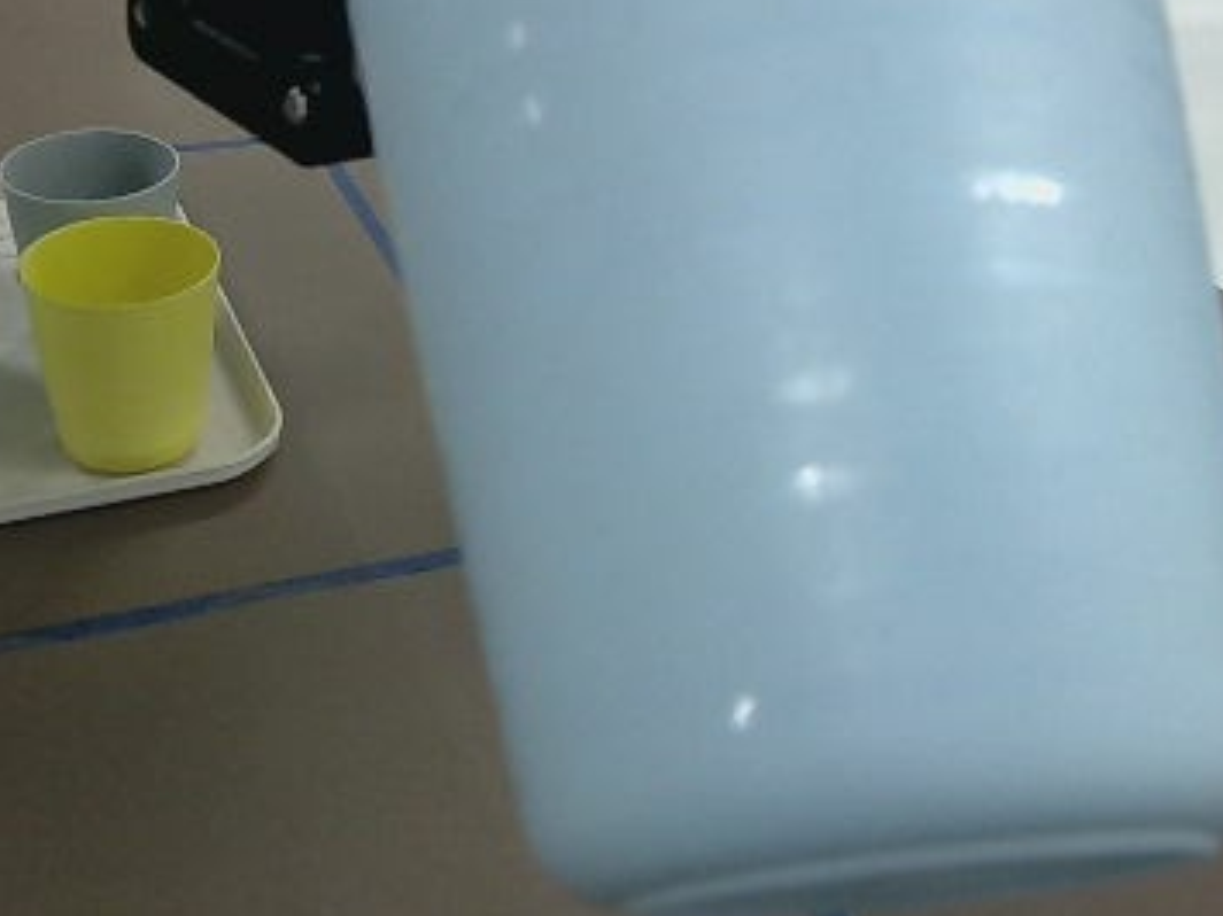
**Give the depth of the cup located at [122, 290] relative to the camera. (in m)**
0.650 metres.

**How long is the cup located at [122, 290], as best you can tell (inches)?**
4.0 inches.

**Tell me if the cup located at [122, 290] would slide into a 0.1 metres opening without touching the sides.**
Yes.

